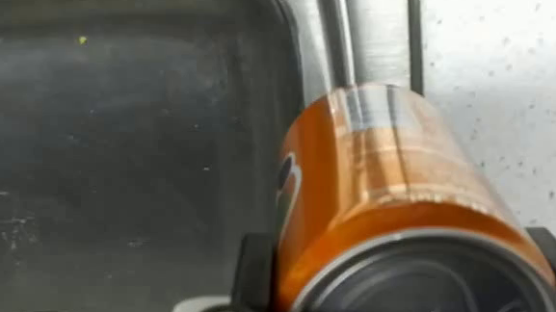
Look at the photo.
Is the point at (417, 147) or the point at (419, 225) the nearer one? The point at (419, 225)
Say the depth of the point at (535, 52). 0.303 meters
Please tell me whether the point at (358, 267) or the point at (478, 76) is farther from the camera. The point at (478, 76)
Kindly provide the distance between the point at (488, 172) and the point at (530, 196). 0.024 meters
